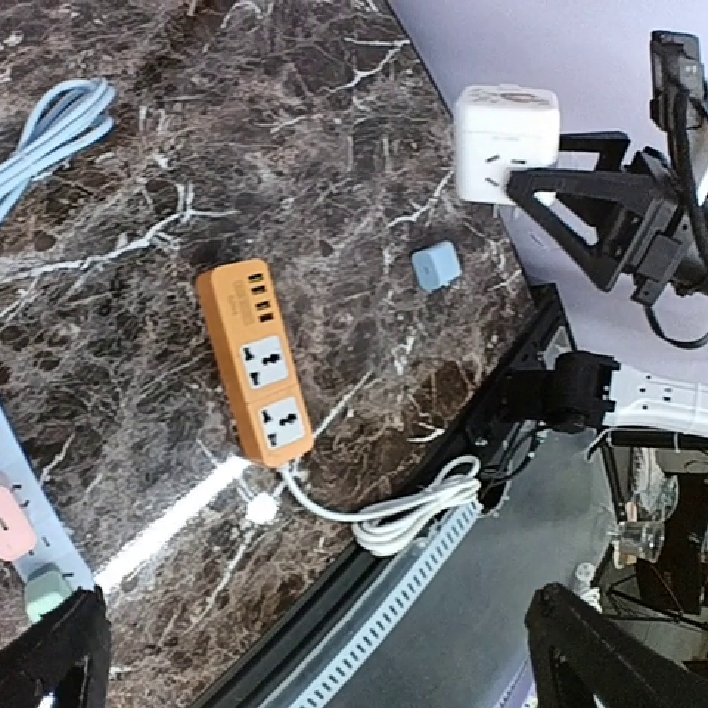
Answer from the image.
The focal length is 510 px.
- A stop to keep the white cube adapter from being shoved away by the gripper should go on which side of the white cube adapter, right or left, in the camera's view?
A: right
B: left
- A
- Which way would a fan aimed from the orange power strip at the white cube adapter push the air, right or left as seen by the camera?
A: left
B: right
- B
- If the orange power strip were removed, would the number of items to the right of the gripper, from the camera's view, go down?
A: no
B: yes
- A
